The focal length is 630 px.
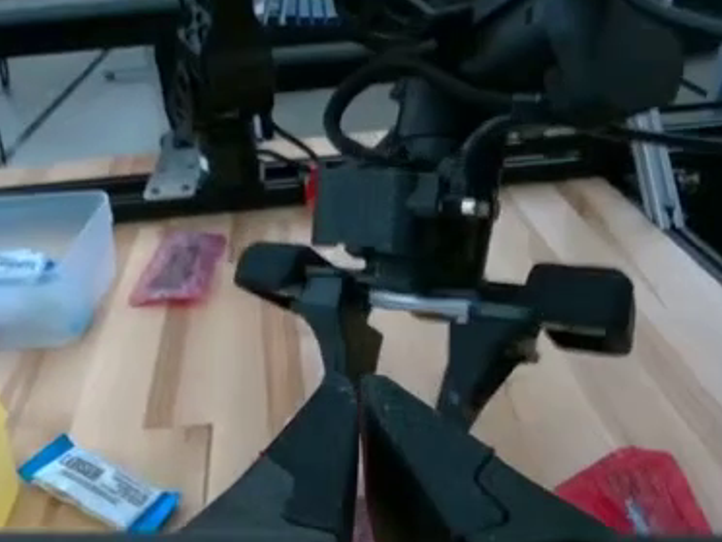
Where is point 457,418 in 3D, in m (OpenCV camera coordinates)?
(0.041, 0.064, 0.275)

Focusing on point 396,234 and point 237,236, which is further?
point 237,236

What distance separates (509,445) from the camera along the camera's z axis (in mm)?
348

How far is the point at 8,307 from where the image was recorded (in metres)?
0.414

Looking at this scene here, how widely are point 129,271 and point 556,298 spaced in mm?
374

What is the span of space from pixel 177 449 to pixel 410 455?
0.993ft

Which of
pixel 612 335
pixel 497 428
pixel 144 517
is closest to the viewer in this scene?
pixel 612 335

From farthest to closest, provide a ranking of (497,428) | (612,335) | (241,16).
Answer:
(241,16) → (497,428) → (612,335)

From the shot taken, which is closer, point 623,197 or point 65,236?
point 65,236

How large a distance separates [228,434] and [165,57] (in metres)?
0.675

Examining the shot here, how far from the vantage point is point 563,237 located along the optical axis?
0.541m

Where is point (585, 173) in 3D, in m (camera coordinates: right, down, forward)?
(0.217, -0.094, 0.641)

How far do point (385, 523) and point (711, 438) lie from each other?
1.077ft

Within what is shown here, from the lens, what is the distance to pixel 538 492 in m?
0.067

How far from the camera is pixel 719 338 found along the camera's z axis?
0.423 meters

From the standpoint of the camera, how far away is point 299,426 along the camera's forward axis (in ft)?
0.272

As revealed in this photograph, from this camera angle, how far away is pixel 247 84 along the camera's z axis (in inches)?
21.34

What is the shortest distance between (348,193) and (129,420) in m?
0.210

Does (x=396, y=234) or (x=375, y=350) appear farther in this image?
(x=375, y=350)

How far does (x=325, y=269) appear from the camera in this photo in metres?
0.315

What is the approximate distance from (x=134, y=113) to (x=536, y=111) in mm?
3704

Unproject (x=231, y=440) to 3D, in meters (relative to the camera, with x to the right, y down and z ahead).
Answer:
(-0.074, 0.097, 0.353)

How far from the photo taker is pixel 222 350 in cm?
42.1
